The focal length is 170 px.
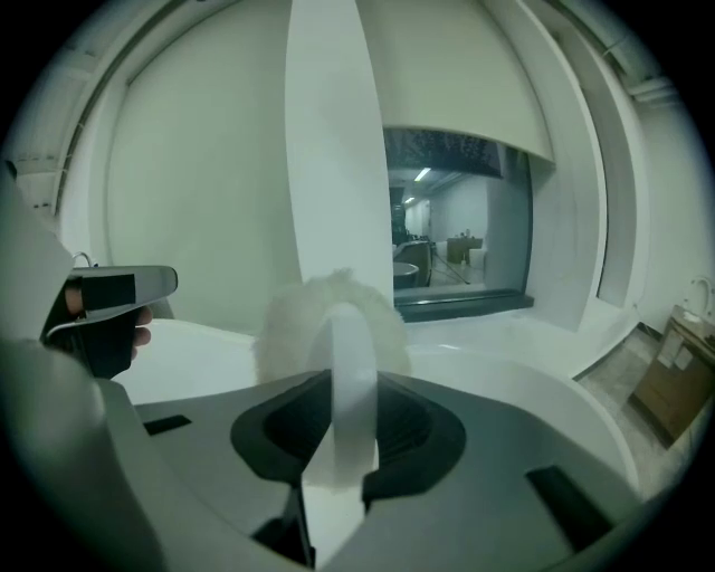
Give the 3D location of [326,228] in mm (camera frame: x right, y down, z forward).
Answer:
(-54, -120, 324)

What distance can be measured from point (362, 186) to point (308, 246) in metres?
0.161

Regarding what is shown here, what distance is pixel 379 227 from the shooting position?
1.034ft

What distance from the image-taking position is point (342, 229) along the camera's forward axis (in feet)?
1.057

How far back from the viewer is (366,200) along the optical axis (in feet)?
0.997

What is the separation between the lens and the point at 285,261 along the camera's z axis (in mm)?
515

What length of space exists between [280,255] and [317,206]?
0.855 feet

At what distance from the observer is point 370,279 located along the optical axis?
346 millimetres

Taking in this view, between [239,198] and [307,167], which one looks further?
[239,198]

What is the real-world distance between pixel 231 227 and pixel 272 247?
6.74 inches

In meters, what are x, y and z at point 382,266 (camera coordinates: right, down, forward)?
(0.059, -0.044, 0.337)

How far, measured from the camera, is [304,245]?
0.338 metres

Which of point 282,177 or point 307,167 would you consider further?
point 282,177

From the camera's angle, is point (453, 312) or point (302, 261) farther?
point (453, 312)

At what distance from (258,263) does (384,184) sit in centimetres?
45.5

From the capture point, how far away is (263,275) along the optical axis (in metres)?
0.532

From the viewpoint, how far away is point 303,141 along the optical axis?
10.81 inches
